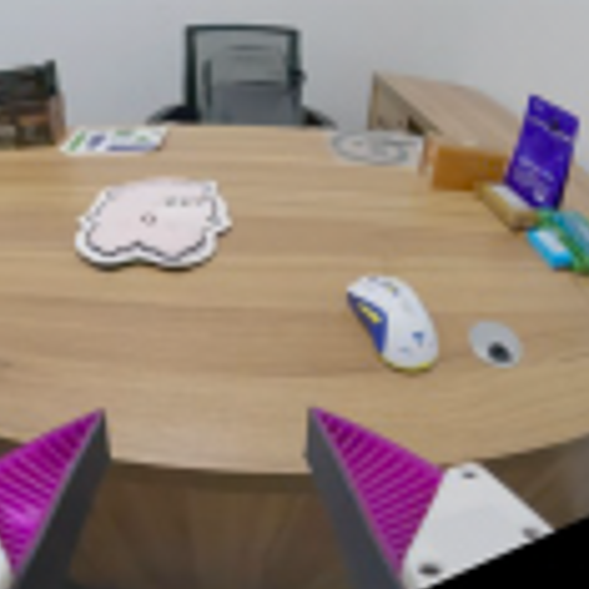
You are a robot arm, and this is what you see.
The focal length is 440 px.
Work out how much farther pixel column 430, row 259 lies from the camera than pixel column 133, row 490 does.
Close to 19.8 centimeters.

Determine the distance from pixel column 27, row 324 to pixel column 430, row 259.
Roughly 47.0 centimeters in a straight line.

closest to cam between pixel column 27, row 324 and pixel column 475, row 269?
Pretty sure it's pixel column 27, row 324.

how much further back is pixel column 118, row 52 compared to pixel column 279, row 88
Depth difference is 26.9 centimeters.

